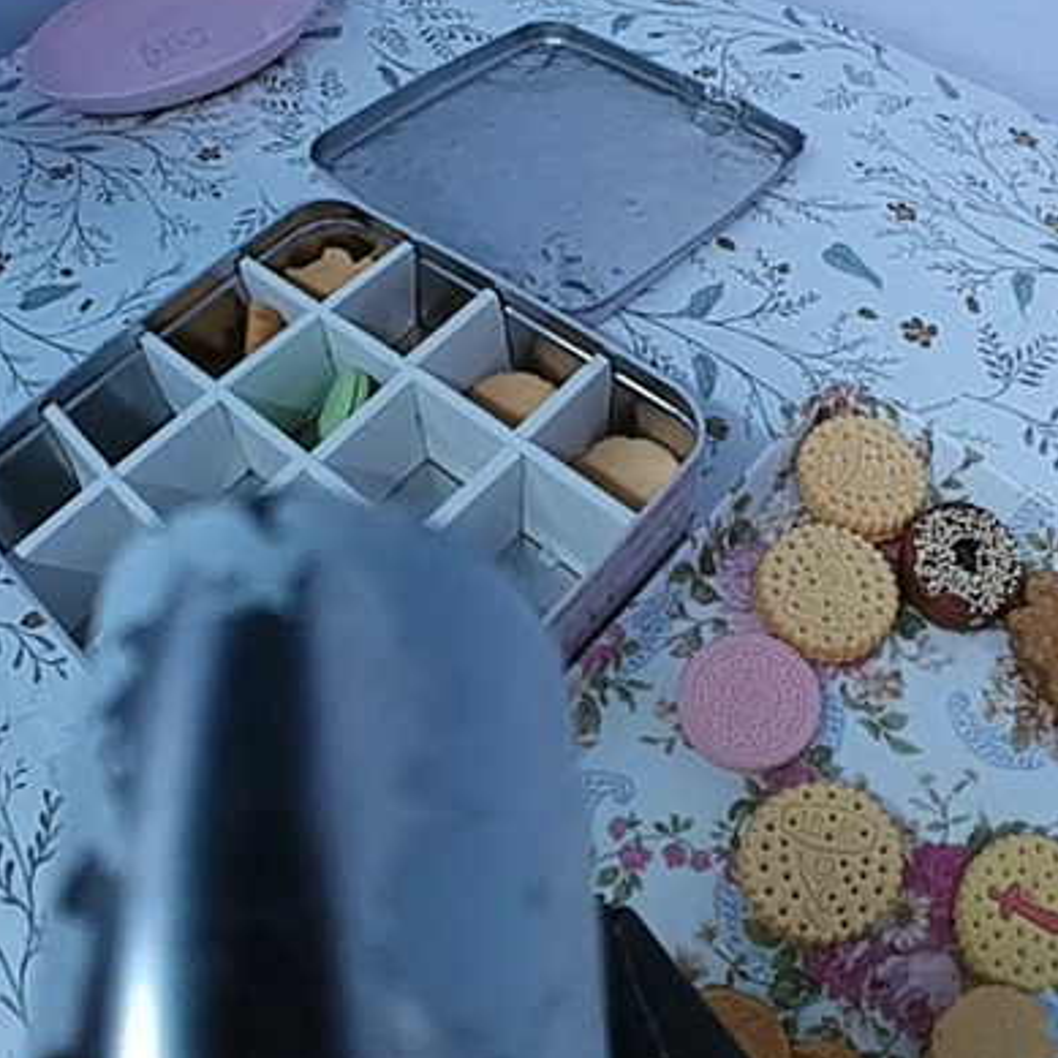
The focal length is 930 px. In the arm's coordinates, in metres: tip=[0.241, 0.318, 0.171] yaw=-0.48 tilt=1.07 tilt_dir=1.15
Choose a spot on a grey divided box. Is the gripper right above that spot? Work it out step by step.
Grey divided box: pixel (199, 444)
Where the gripper would land: (496, 1017)
Offset right in the image ~ -0.083 m
Offset up in the image ~ 0.171 m
Image right, in the arm's axes = (cos(yaw), sin(yaw)) = (cos(-0.48), sin(-0.48)) = (0.887, -0.462)
Image up, in the arm's axes = (-sin(yaw), cos(yaw)) = (0.462, 0.887)
Move = offset right * image right + offset up * image up = -0.083 * (0.887, -0.462) + 0.171 * (0.462, 0.887) = (0.005, 0.190) m
Goal = tip + move = (0.241, 0.318) + (0.005, 0.190) = (0.246, 0.508) m
Length of the move = sqrt(0.005**2 + 0.190**2) = 0.190 m
Lined up (within 0.02 m)? 0.190 >= 0.02, so no
